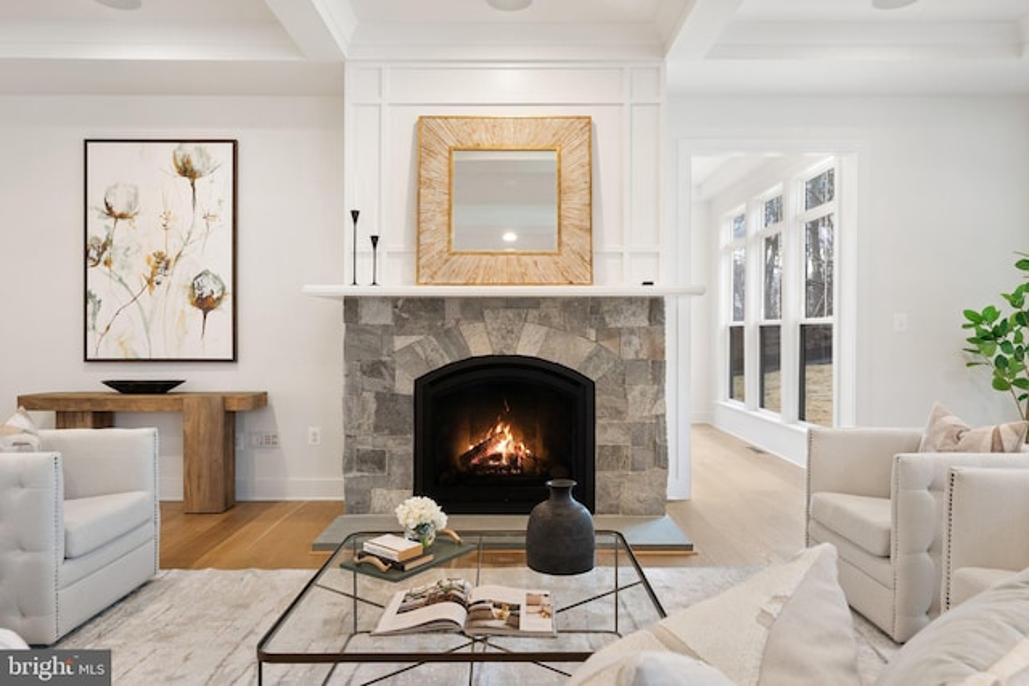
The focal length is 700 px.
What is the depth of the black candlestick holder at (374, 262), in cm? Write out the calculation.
Opposite edges: (375, 234), (375, 285)
True size ~ 28.3 cm
Apparent size = 285 - 234 = 51 px
Depth = focal length * true size / apparent size = 700 * 28.3 / 51 = 388.4 cm
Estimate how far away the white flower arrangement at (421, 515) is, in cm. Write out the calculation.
Opposite edges: (395, 513), (447, 515)
True size ~ 16.2 cm
Apparent size = sqrt((447 - 395)**2 + (515 - 513)**2) = 52 px
Depth = focal length * true size / apparent size = 700 * 16.2 / 52 = 218.1 cm
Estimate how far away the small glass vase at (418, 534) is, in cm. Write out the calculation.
Opposite edges: (404, 534), (436, 534)
True size ~ 9.9 cm
Apparent size = 436 - 404 = 32 px
Depth = focal length * true size / apparent size = 700 * 9.9 / 32 = 216.6 cm
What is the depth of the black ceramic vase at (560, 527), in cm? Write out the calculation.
Opposite edges: (560, 479), (560, 576)
True size ~ 28.7 cm
Apparent size = 576 - 479 = 97 px
Depth = focal length * true size / apparent size = 700 * 28.7 / 97 = 207.1 cm
